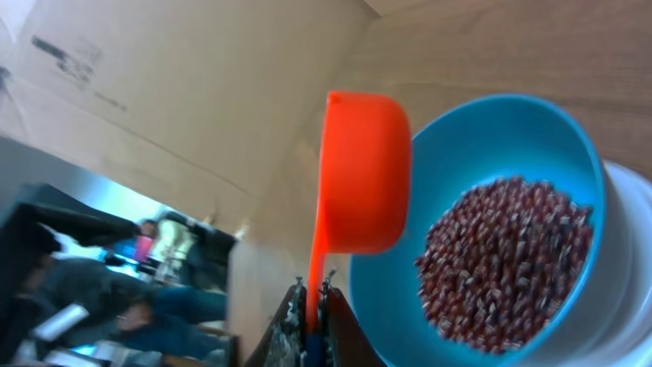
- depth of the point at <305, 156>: 32.6 in
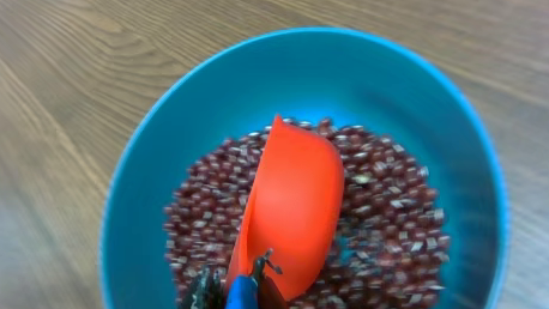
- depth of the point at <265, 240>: 4.4 in
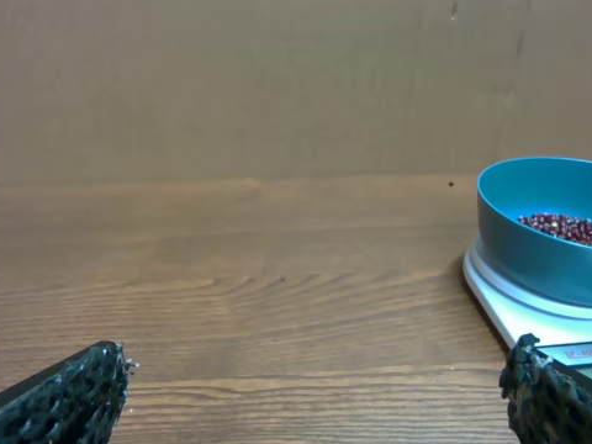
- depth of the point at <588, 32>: 20.5 in
